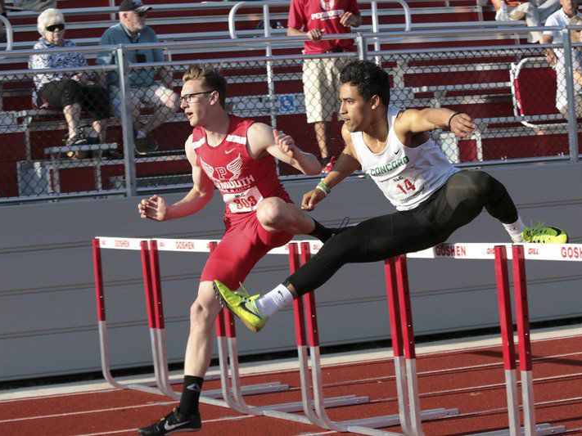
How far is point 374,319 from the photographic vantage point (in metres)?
18.2

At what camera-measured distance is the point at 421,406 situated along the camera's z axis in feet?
43.0

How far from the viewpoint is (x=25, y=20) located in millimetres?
26334

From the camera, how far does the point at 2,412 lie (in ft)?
47.8

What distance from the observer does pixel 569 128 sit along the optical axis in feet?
61.6

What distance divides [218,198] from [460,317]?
2.70m

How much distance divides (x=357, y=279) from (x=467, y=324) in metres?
1.23

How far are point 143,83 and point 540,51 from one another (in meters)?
3.89

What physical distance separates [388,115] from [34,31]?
15297mm

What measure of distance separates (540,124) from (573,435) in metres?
8.67

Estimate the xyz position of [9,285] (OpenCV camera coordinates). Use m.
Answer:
(-2.28, 0.54, 16.60)

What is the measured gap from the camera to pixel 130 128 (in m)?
16.6

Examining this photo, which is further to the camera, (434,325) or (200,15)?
(200,15)

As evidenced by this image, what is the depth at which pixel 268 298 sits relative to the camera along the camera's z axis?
33.7 ft

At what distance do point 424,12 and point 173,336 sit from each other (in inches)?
520

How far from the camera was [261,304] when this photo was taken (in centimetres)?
1023

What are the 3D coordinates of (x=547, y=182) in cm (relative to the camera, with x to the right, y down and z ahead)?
(235, -33, 1888)

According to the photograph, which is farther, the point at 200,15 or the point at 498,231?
the point at 200,15

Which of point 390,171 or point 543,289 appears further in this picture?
point 543,289

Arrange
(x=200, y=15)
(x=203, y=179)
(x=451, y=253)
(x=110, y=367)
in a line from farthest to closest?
(x=200, y=15) > (x=110, y=367) > (x=203, y=179) > (x=451, y=253)

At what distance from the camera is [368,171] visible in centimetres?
1092

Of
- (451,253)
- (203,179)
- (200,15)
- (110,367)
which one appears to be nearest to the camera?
(451,253)

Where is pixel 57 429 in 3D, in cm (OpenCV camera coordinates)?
(-149, 135, 1311)
